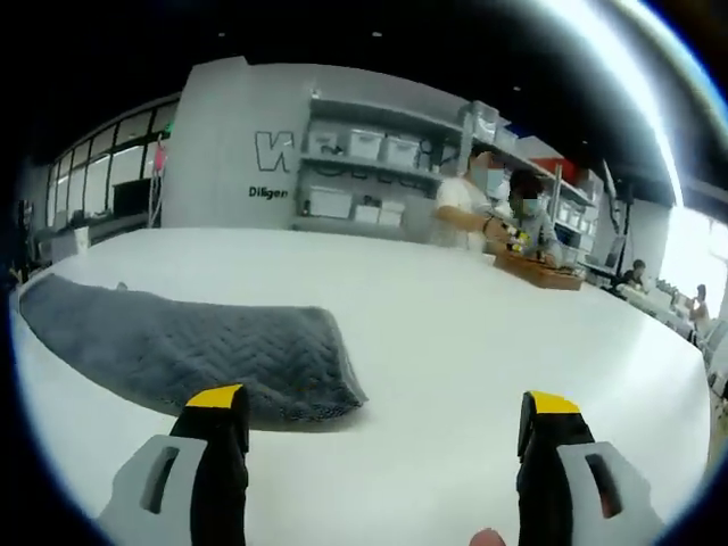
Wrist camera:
The scene depth at the point at (424, 205) is 1.46m.
The scene depth at the point at (554, 163) is 2.92m.
Of the two, the point at (363, 245) and the point at (391, 109), the one nearest the camera is the point at (363, 245).
